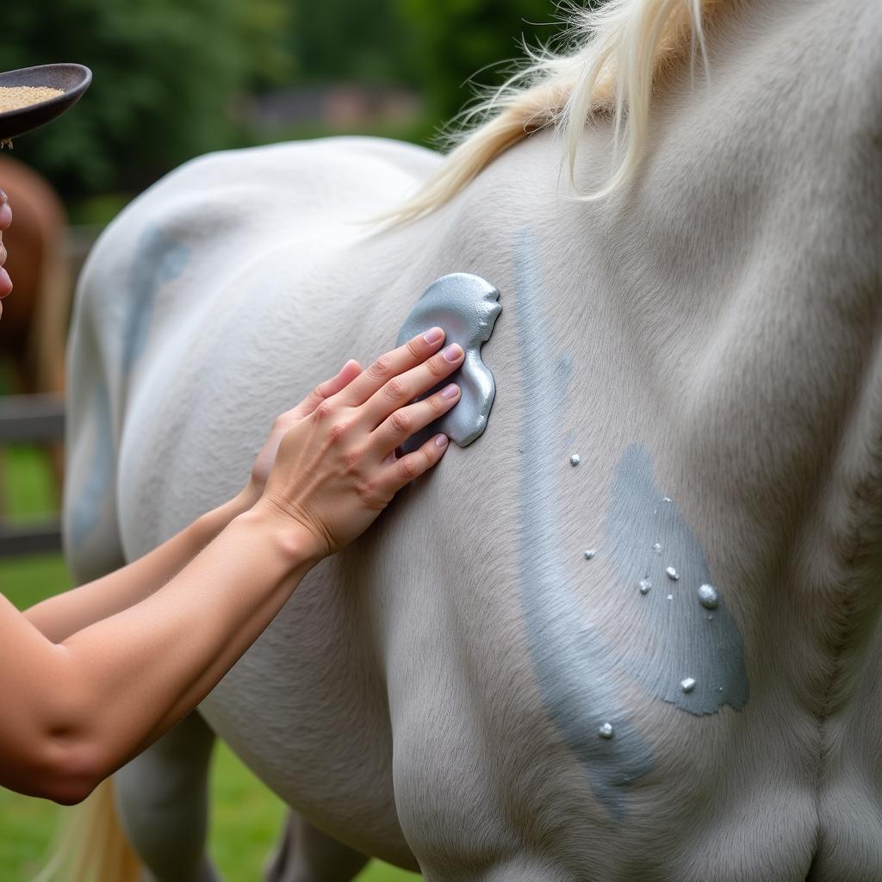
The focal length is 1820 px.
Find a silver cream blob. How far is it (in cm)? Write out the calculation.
Location: (468, 331)
Opposite edges: (457, 272), (460, 445)
Size in pixels = sqrt((460 - 457)^2 + (445 - 272)^2) = 173 px
Real size ≈ 12.5 cm
Depth = focal length * real size / size in pixels = 1820 * 12.5 / 173 = 131.5 cm
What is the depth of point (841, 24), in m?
1.111
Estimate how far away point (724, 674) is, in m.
1.185
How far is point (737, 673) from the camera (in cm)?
118.8
